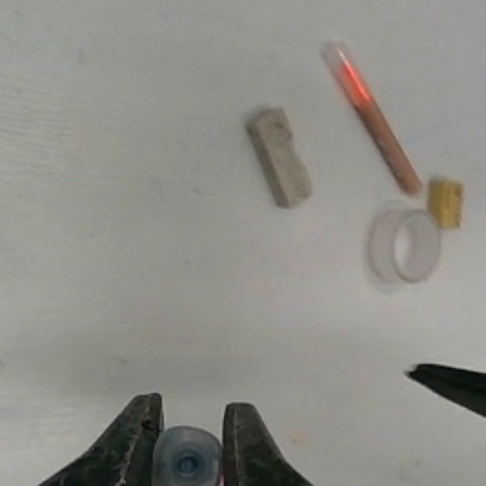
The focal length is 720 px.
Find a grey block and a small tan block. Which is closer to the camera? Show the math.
Grey block: at (279, 157), depth ~ 40.1 cm
Small tan block: at (445, 201), depth ~ 49.1 cm
Depths: 40.1 < 49.1
Answer: grey block
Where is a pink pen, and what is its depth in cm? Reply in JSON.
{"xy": [370, 117], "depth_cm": 44.5}
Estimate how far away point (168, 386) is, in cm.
39.5
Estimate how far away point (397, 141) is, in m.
0.471
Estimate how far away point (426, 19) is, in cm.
46.9
